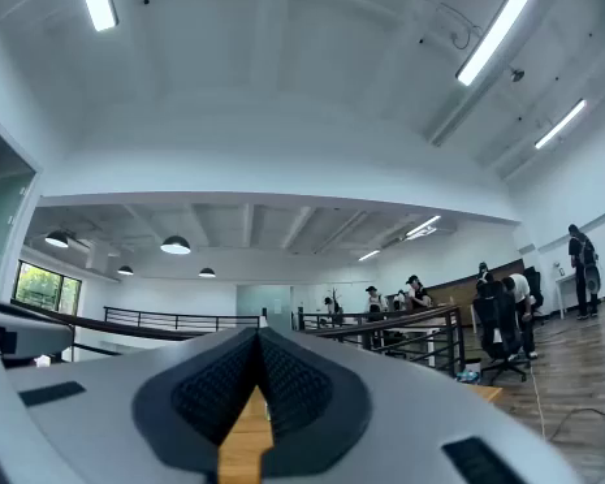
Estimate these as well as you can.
Give me the range from the camera to the spot at pixel (359,63). Round it.
~1.8 m.

Tell me the distance from the viewpoint to the spot at pixel (333,115). Round it.
~2.3 m.

camera distance: the spot at pixel (156,193) less than the spot at pixel (104,264)? Write 1 for yes and 0 for no.
1

How far is the spot at pixel (181,96) from the spot at pixel (333,115)? Round it.
~2.0 m.

how about the spot at pixel (372,168), is it farther than 1 m from the camera
Write 1 for yes and 0 for no.
1

At what distance from the camera does the spot at pixel (181,96) appear? Round it.
~1.8 m.

Where along the depth axis is the spot at pixel (221,103), counting from the camera? Round it.
~1.9 m.

